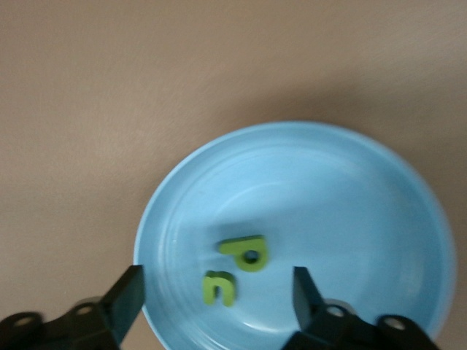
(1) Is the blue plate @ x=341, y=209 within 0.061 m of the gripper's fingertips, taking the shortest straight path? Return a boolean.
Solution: false
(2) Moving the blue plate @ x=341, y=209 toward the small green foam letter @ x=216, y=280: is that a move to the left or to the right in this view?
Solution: left
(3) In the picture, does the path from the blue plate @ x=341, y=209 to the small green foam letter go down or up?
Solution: down
